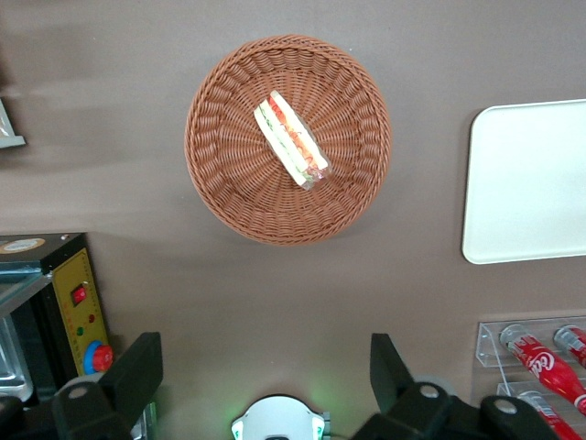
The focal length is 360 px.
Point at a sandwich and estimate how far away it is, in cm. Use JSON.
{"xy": [291, 139], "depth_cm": 46.0}
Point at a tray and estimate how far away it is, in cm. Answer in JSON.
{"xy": [528, 181], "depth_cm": 58.6}
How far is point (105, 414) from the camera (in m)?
0.090
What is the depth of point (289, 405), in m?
0.678
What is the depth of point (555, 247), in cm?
62.6
